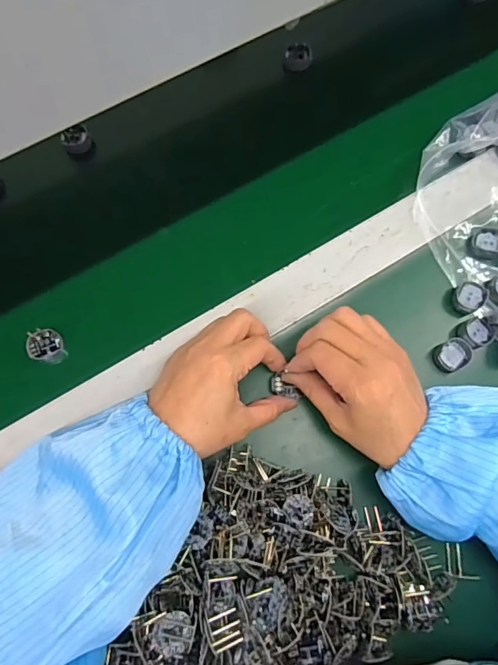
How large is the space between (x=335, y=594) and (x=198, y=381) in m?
0.187

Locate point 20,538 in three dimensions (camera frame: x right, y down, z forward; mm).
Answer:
(-149, 135, 283)

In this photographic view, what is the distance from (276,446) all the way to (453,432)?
13.6 centimetres

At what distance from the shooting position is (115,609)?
263mm

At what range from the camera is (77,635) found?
0.253m

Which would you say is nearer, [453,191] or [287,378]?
[287,378]

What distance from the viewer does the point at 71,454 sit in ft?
0.951

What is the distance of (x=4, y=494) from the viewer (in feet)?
1.033

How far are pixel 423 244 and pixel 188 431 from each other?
277 millimetres

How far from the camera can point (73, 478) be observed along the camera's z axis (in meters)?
0.288

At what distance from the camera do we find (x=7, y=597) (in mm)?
264

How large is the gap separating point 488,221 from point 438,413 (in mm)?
207

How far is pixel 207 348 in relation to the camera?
1.061ft

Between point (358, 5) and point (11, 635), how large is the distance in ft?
3.195

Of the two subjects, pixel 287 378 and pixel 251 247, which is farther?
pixel 251 247

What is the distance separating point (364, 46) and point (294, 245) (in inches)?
23.64

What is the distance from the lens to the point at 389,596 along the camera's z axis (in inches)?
13.22

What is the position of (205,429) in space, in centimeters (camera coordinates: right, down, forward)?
(-3.0, 6.7, 30.1)

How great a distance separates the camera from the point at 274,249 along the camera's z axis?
1.459 feet

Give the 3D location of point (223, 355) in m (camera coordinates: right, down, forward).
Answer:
(-0.018, 0.016, 0.309)

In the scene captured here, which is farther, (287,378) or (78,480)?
(287,378)

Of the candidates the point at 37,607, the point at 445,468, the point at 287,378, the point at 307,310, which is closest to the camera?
the point at 37,607

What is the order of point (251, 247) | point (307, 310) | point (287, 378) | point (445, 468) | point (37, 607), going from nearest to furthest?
point (37, 607) → point (445, 468) → point (287, 378) → point (307, 310) → point (251, 247)
